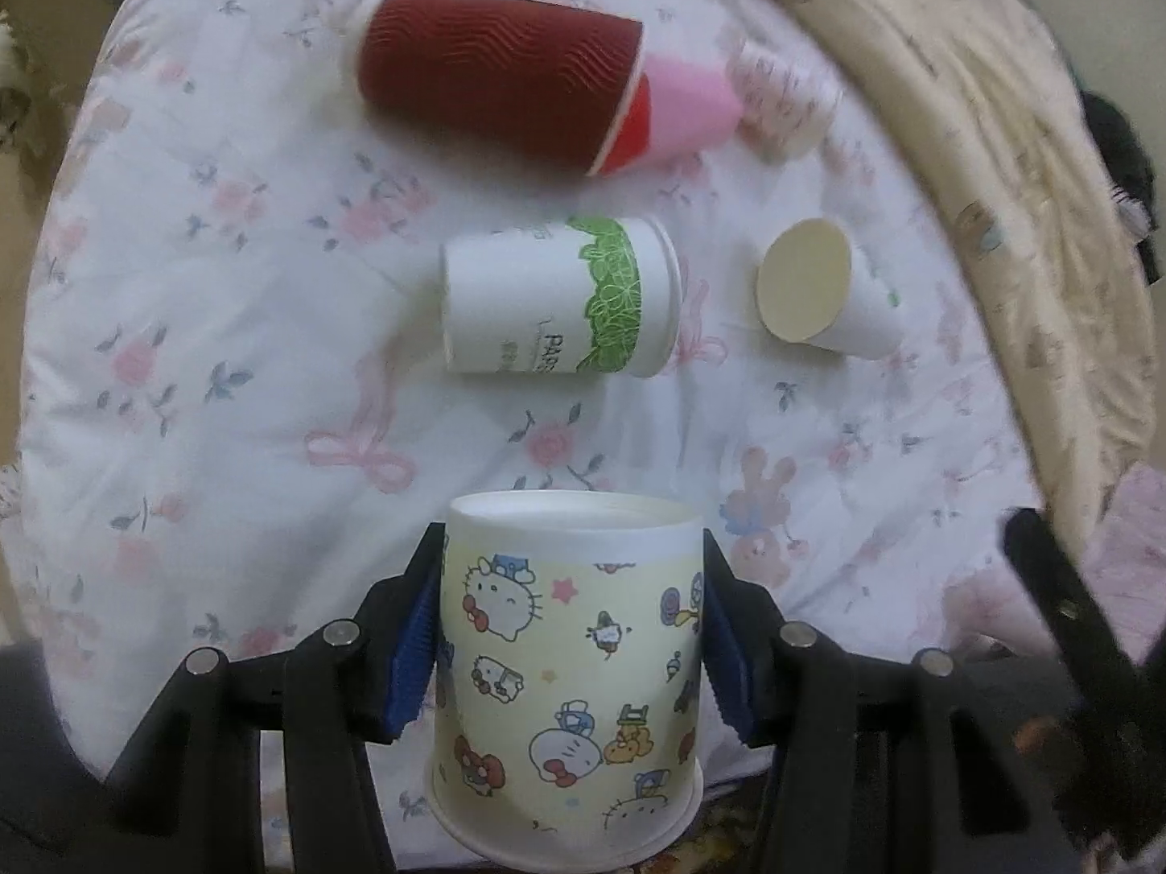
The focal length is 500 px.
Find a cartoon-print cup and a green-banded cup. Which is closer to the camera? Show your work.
Cartoon-print cup: pixel (569, 669), depth ≈ 7.4 cm
Green-banded cup: pixel (556, 307), depth ≈ 17.0 cm
Compare the depths: 7.4 < 17.0
Closer: cartoon-print cup
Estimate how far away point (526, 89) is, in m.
0.173
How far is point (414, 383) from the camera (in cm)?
20.3
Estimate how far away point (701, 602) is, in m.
0.091
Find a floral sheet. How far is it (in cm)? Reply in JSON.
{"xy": [242, 315], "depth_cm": 17.7}
